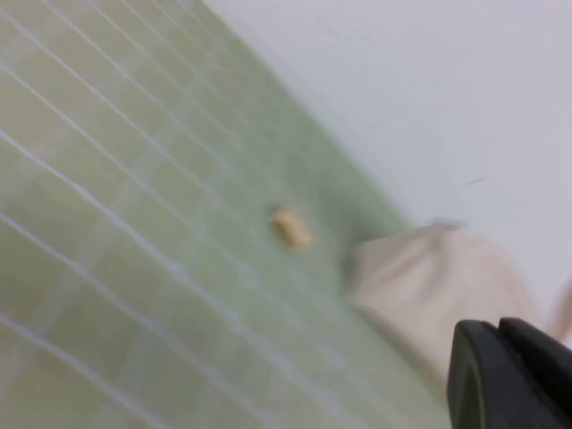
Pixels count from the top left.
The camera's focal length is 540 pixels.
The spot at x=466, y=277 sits 43.1 centimeters from the camera.
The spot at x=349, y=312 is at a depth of 44.1 centimeters.
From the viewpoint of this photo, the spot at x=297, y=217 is 42.1 centimeters away.
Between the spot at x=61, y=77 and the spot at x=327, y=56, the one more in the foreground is the spot at x=61, y=77.
